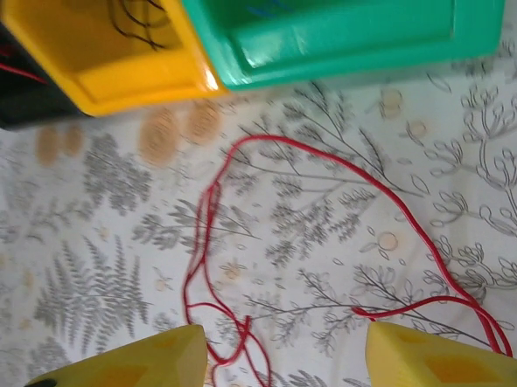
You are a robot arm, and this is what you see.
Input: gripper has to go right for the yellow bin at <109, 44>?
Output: no
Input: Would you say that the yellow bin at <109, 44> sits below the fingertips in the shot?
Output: No.
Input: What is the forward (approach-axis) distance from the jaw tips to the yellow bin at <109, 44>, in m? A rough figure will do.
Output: Along where the gripper points, the separation between its tips and the yellow bin at <109, 44> is 0.19 meters.
